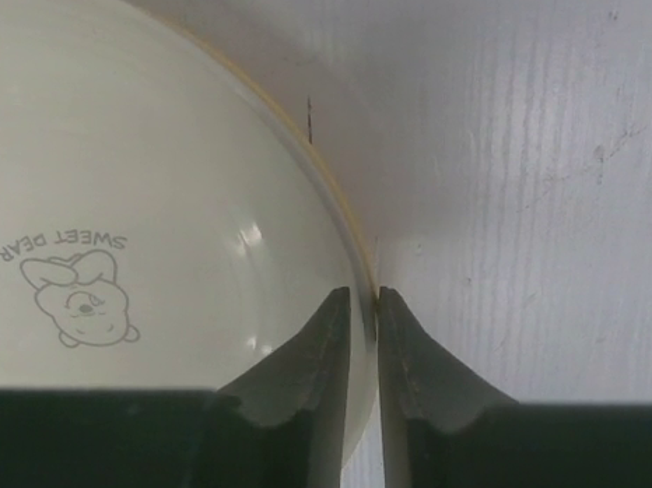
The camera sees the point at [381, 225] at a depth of 7 inches.
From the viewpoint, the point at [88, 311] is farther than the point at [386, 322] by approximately 3 inches.
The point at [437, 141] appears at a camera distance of 6 inches.
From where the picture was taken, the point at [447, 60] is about 6 inches away.
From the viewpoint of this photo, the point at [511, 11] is 6 inches away.
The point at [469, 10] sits 6 inches from the camera.
